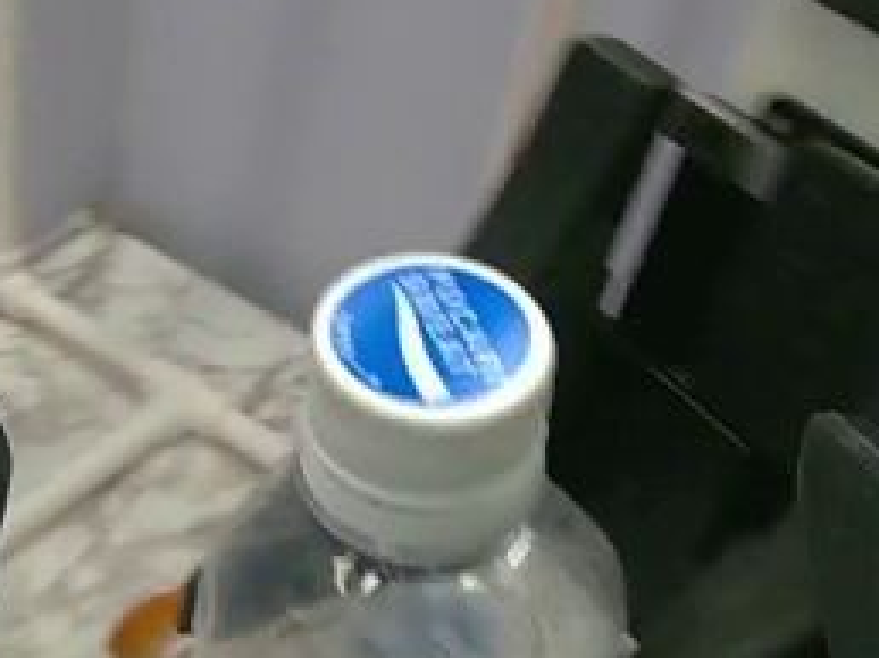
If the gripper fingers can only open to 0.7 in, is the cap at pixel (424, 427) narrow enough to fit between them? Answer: No
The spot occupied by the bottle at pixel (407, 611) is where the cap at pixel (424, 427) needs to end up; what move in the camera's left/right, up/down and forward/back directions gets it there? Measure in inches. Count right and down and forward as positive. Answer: [0, 1, 1]
